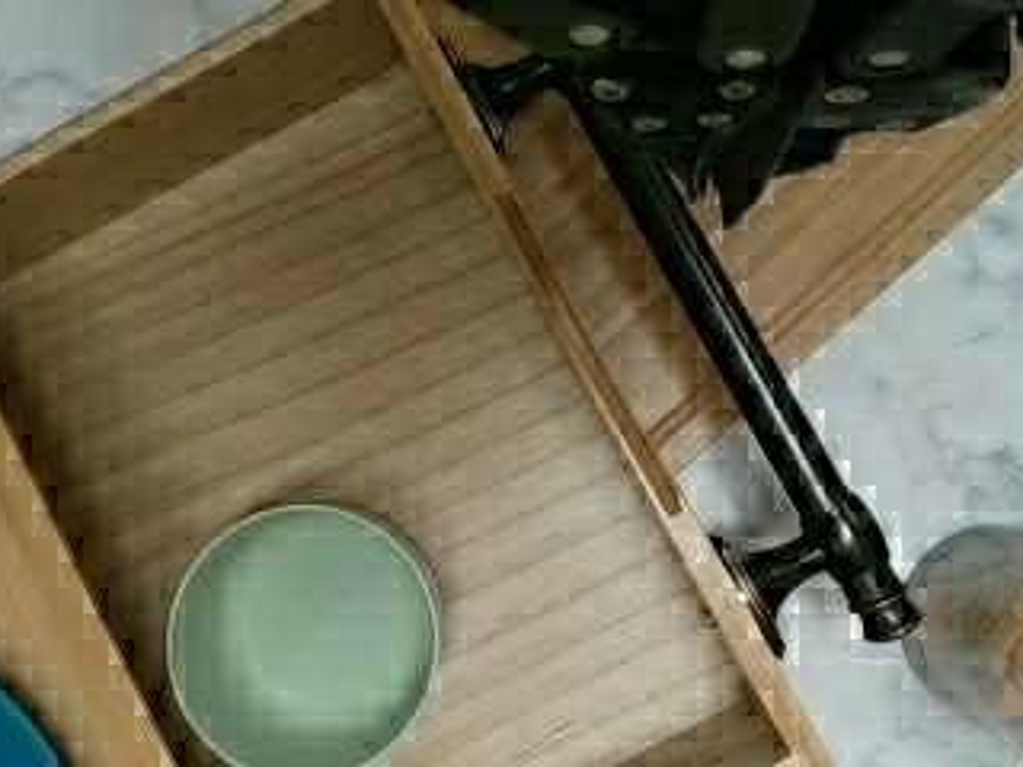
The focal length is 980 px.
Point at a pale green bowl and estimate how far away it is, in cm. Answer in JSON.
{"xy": [305, 634], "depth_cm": 45.1}
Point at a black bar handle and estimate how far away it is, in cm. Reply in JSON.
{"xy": [740, 349], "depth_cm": 39.7}
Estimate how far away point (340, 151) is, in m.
0.464
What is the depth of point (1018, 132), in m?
0.473
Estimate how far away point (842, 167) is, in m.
0.473
